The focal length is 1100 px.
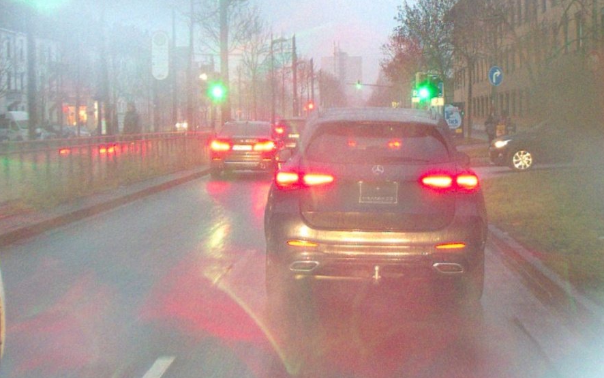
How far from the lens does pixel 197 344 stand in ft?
26.3

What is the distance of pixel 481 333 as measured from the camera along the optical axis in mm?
8328

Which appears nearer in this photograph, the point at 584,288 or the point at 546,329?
the point at 546,329

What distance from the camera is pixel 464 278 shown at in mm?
8305

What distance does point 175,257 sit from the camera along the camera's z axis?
837 centimetres

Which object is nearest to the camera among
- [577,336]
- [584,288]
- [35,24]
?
[577,336]

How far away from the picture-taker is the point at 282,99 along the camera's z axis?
8236 millimetres

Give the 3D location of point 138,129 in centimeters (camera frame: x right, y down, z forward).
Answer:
(-412, -142, 2801)

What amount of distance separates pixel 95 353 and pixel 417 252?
2535mm

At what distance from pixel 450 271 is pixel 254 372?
1.63 meters

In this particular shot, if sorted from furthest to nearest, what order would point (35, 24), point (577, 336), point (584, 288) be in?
point (35, 24)
point (584, 288)
point (577, 336)

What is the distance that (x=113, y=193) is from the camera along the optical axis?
20602mm

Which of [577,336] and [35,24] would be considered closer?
[577,336]

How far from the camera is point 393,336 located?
828 cm

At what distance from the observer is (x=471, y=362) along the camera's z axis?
8.25 metres

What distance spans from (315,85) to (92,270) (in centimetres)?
390

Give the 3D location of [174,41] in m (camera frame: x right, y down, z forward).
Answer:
(-3.67, -4.07, 32.02)

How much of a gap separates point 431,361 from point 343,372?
2.17 feet

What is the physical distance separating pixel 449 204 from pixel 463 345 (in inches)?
40.1

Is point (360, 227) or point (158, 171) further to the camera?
point (158, 171)

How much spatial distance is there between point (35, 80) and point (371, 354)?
11.2 m

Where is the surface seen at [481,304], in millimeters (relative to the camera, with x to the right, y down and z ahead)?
(1356, 830, 8294)

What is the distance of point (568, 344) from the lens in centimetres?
802
